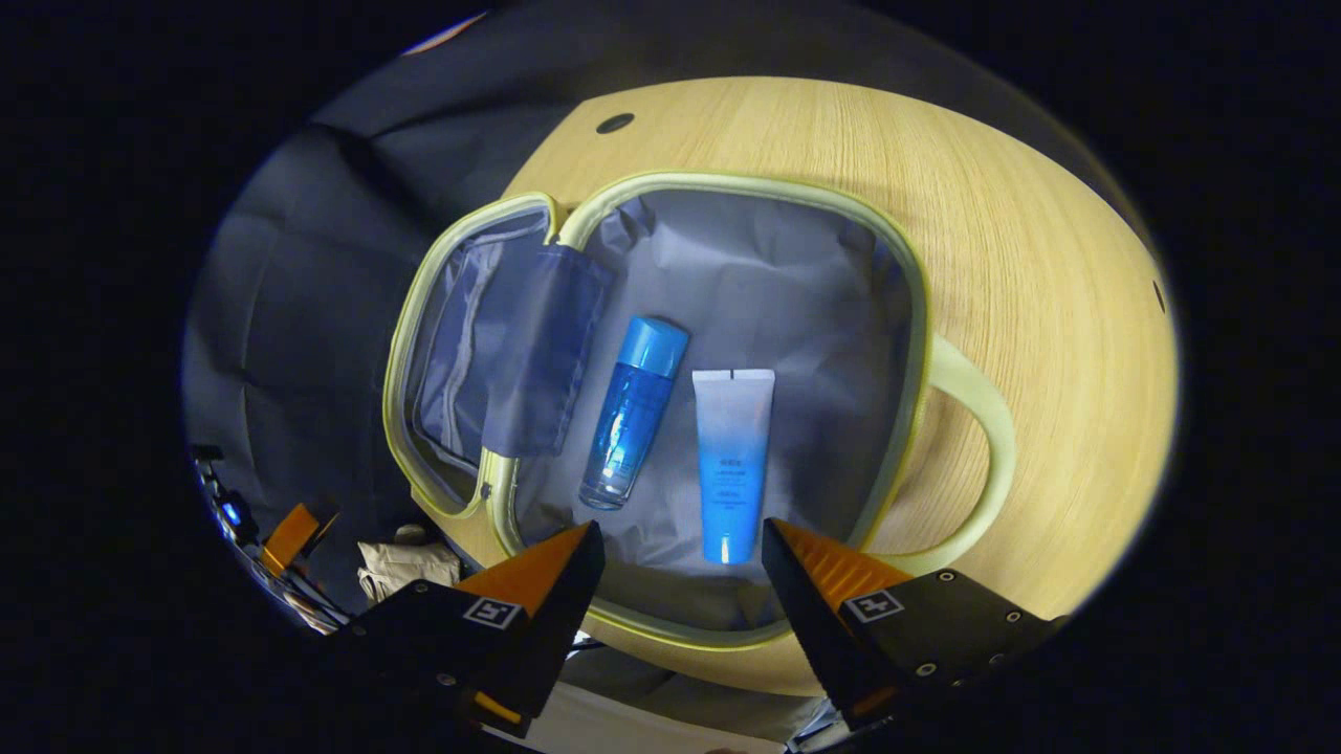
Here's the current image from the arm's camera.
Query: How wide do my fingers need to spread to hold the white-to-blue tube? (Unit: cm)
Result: 4.0
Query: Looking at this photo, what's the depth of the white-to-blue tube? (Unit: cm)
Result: 19.1
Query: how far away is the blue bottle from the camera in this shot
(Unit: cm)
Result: 21.5
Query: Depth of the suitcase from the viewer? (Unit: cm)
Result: 21.4
